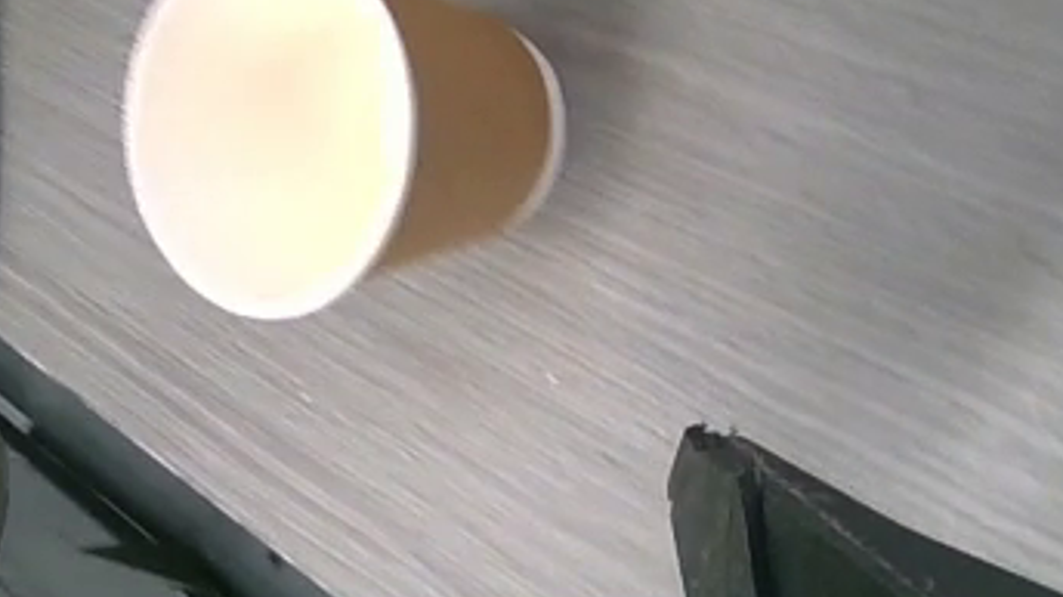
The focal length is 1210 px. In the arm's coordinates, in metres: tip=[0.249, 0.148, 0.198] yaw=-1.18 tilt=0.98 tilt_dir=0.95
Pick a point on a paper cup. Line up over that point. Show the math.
Paper cup: pixel (332, 122)
Spot straight below the gripper: (819, 335)
Gap right in the picture ≈ -0.078 m
Gap up in the picture ≈ 0.048 m
Picture right, in the arm's axes = (cos(yaw), sin(yaw)) = (cos(-1.18), sin(-1.18)) = (0.381, -0.925)
Picture up, in the arm's axes = (-sin(yaw), cos(yaw)) = (0.925, 0.381)
Move = gap right × picture right + gap up × picture up = -0.078 × (0.381, -0.925) + 0.048 × (0.925, 0.381) = (0.015, 0.090) m
Goal = tip + move = (0.249, 0.148) + (0.015, 0.090) = (0.264, 0.238) m
Length of the move = √(0.015² + 0.090²) = 0.091 m
Lined up before the move (within 0.02 m)? 0.091 ≥ 0.02, so no
